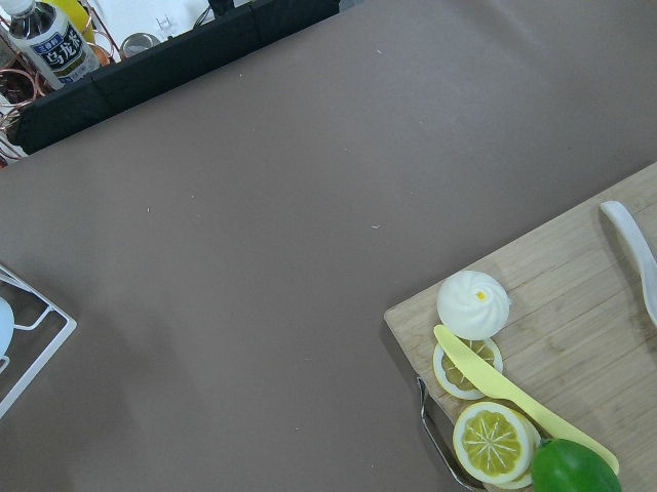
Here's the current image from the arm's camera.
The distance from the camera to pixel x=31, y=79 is 21.6 inches.
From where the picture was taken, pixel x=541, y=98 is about 20.4 inches away.
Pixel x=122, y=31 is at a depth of 25.7 inches.
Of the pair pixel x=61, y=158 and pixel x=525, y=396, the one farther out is pixel x=61, y=158.
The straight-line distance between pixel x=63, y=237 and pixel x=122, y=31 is 13.2 inches.
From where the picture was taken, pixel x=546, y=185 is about 19.0 inches away.
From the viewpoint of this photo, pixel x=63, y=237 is 19.1 inches away.
